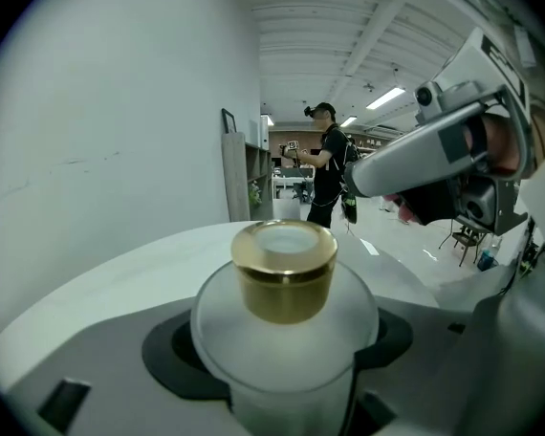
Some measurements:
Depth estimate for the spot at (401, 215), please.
~10.9 cm.

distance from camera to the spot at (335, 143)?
~93.6 cm.

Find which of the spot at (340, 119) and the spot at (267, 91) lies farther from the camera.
The spot at (340, 119).

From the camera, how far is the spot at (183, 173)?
~49.3 cm.

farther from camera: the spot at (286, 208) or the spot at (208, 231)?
The spot at (286, 208).

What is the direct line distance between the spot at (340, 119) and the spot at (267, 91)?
~292.2 cm.

